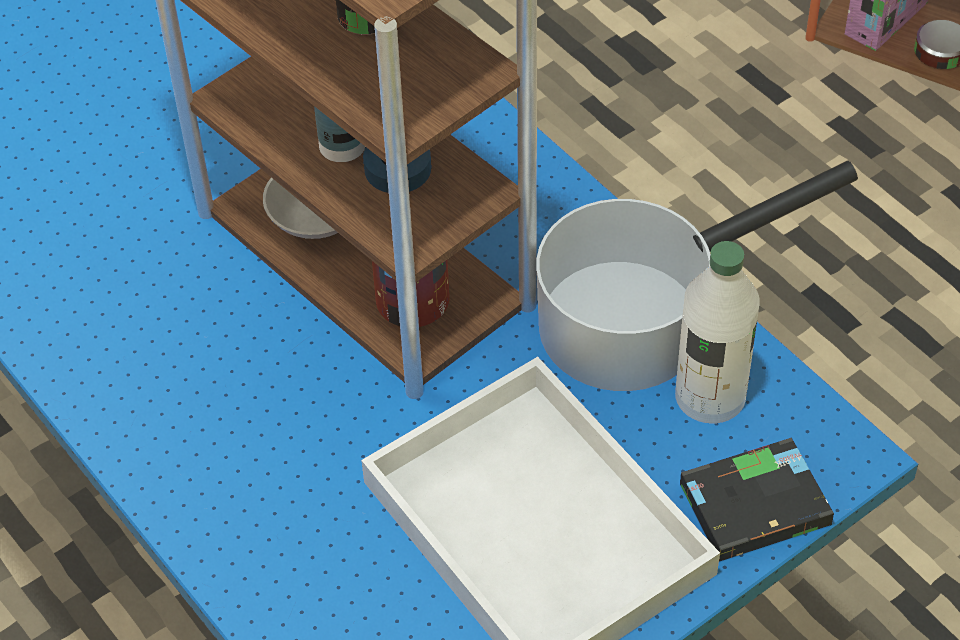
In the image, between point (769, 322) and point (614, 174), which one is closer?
point (769, 322)

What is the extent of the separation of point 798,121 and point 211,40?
1.168 m

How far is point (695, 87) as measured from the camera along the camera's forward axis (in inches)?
124.06

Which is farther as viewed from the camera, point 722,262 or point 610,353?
point 610,353

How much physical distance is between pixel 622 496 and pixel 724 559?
0.114 metres

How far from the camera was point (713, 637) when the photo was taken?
253.8cm

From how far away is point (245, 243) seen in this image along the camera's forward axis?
6.747 feet

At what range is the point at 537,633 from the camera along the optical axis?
1767 millimetres

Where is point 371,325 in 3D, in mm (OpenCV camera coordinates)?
(-109, 5, 1978)

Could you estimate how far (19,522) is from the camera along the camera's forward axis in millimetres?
2668

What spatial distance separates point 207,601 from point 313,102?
18.21 inches

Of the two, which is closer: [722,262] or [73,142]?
[722,262]

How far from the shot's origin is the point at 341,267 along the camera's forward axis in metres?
2.026

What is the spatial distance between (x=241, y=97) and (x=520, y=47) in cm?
36.5

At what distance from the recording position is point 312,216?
2064 millimetres

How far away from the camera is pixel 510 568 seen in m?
1.810

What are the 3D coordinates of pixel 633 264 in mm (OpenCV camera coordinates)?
(158, -57, 2030)
